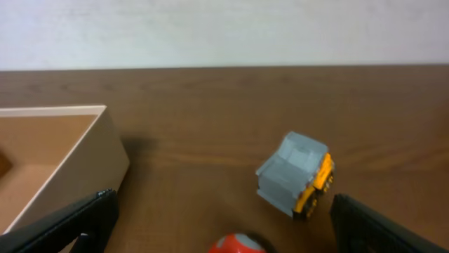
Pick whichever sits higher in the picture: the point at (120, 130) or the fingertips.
In the picture, the point at (120, 130) appears higher than the fingertips.
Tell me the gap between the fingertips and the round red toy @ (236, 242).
From the fingertips, the distance to the round red toy @ (236, 242) comes to 0.120 m.
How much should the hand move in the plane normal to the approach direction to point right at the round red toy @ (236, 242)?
To center the round red toy @ (236, 242) on the tool axis, the gripper moves 0.011 m right and 0.101 m down.
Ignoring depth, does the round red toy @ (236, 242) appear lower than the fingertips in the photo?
Yes.
